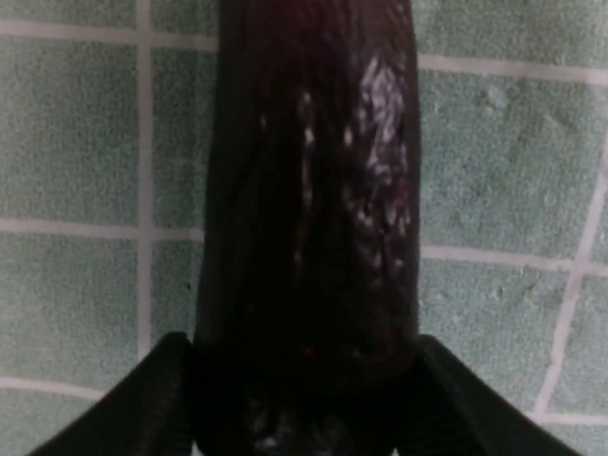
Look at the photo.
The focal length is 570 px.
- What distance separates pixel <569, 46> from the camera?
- It's about 4.5 inches away.
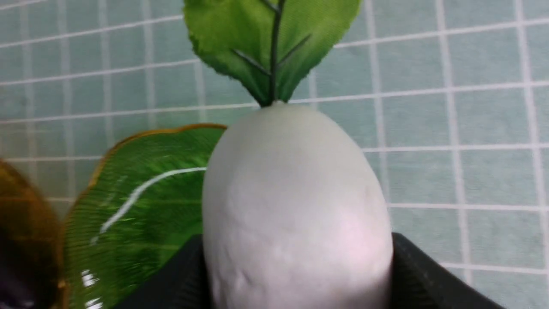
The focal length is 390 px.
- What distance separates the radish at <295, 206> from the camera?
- It's about 3.4 inches away.
